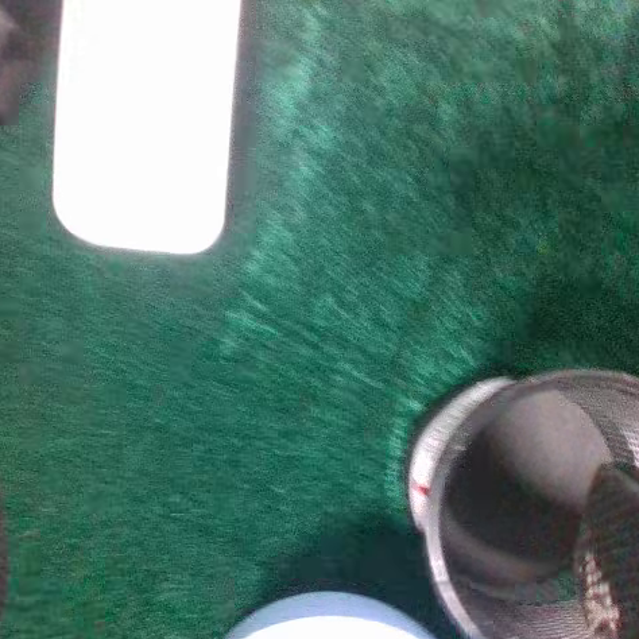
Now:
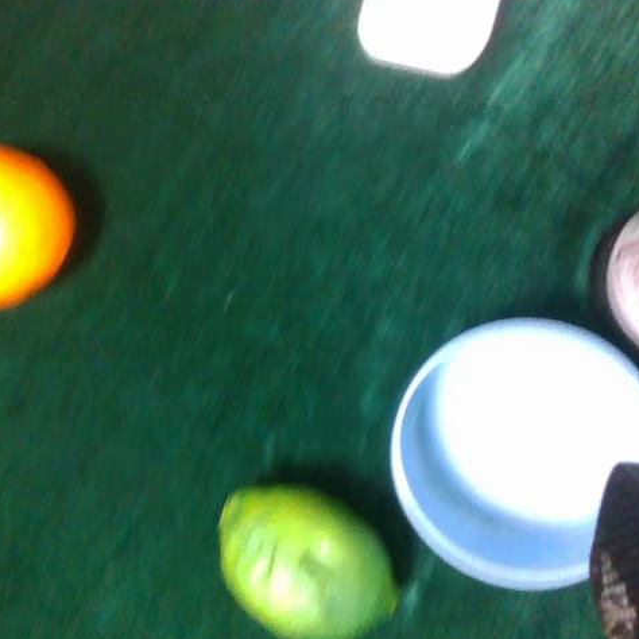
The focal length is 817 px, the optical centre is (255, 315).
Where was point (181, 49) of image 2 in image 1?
out of view
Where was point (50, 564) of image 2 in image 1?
out of view
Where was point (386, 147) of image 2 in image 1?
[132, 352]
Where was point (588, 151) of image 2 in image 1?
[374, 326]
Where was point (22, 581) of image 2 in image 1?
out of view
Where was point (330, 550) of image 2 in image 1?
out of view
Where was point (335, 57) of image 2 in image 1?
[54, 247]
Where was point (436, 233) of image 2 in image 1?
[208, 451]
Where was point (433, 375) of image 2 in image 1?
out of view
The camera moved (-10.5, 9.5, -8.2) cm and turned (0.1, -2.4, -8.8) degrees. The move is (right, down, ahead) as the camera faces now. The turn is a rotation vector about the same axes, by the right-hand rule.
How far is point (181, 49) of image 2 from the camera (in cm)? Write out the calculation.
In image 1: out of view, so can't triangulate
Depth by eye ≈ 43.5 cm
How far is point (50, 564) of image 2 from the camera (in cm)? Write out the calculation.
In image 1: out of view, so can't triangulate
Depth by eye ≈ 42.9 cm
